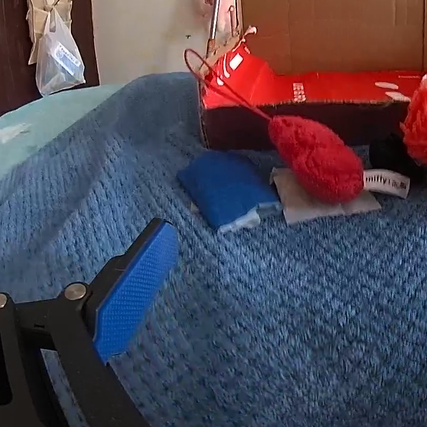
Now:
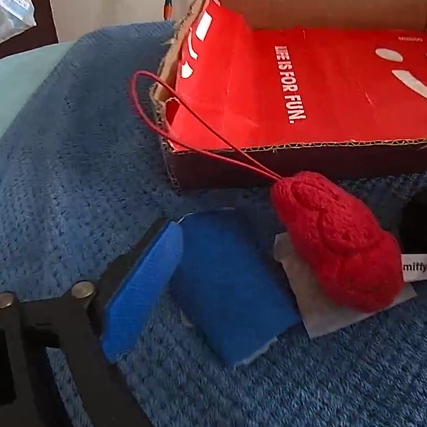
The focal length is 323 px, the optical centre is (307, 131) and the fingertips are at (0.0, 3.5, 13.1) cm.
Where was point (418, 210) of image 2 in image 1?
[381, 143]
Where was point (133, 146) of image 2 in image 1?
[177, 128]
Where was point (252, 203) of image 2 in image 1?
[260, 154]
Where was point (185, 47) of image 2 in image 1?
[220, 64]
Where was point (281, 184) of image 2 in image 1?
[275, 118]
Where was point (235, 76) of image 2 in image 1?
[258, 94]
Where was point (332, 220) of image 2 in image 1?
[304, 129]
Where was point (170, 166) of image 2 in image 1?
[203, 124]
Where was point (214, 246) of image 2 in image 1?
[222, 162]
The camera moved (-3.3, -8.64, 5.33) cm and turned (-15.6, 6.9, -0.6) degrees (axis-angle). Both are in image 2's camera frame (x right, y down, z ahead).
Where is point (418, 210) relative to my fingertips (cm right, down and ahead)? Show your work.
Match in image 1: (381, 143)
Lens distortion: noticeable, but triangulation still works here
With the camera's turn undone = (381, 143) rotated by (15.6, -6.9, 0.6) degrees = (343, 55)
Disparity in y = 55 − 210 = -155 px
Pixels from centre = 55 − 131 = -76 px
Depth = (focal length × move down − pixels from centre × move ahead) / disparity = (323 × (-8.64) − (-76) × 5.33) / (-155) = (-2790.72 − (-405.08)) / (-155) = -2385.64 / (-155) = 15.4 cm
Right of the camera ≈ 5.7 cm
Down from the camera ≈ 4.1 cm
From the fingertips = (right, down, depth) − fingertips = (5.7, 4.1, 15.4) − (0.0, 3.5, 13.1) = (5.7, 0.6, 2.3) cm
Would the fingertips close on that exact spot? no
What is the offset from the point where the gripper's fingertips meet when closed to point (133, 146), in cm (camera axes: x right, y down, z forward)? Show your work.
Match in image 1: (177, 128)
Lens distortion: noticeable, but triangulation still works here
With the camera's turn undone = (177, 128) rotated by (15.6, -6.9, 0.6) degrees = (123, 33)
Disparity in y = 33 − 146 = -113 px
Pixels from centre = 33 − 131 = -98 px
Depth = (focal length × move down − pixels from centre × move ahead) / disparity = (323 × (-8.64) − (-98) × 5.33) / (-113) = (-2790.72 − (-522.34)) / (-113) = -2268.38 / (-113) = 20.1 cm
Right of the camera ≈ -12.1 cm
Down from the camera ≈ 1.1 cm
From the fingertips = (right, down, depth) − fingertips = (-12.1, 1.1, 20.1) − (0.0, 3.5, 13.1) = (-12.1, -2.4, 7.0) cm
Would the fingertips close on that exact spot? no
